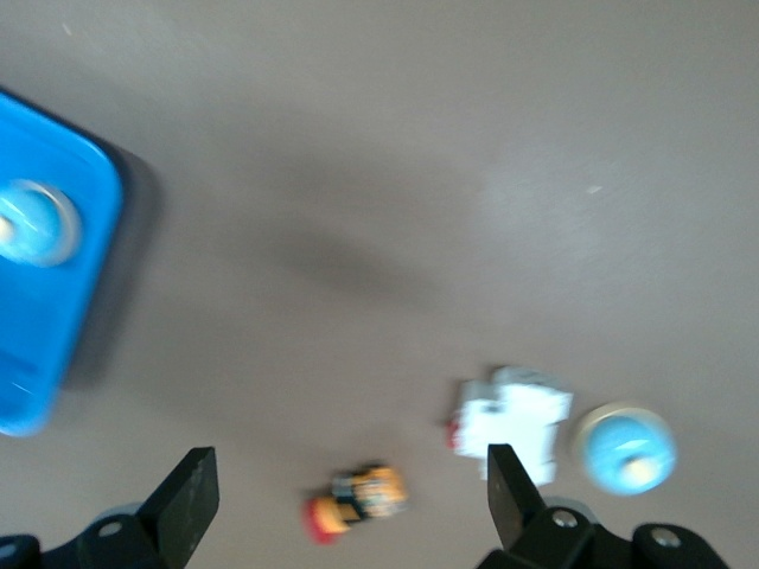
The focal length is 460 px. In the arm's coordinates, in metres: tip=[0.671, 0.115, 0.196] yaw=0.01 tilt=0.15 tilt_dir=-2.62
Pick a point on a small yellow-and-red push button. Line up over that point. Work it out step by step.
Small yellow-and-red push button: at (356, 500)
Spot straight below the gripper: (399, 315)
Offset right in the picture ≈ -0.032 m
Offset up in the picture ≈ -0.147 m
Picture right, in the arm's axes = (cos(yaw), sin(yaw)) = (cos(0.01), sin(0.01)) = (1.000, 0.010)
Picture up, in the arm's axes = (-sin(yaw), cos(yaw)) = (-0.010, 1.000)
Move = offset right · picture right + offset up · picture up = -0.032 · (1.000, 0.010) + (-0.147) · (-0.010, 1.000) = (-0.031, -0.147) m
Target = tip + move = (0.671, 0.115) + (-0.031, -0.147) = (0.640, -0.032) m
Length of the move = √((-0.031)² + (-0.147)²) = 0.150 m
Lined up already (within 0.02 m)? 0.150 ≥ 0.02, so no
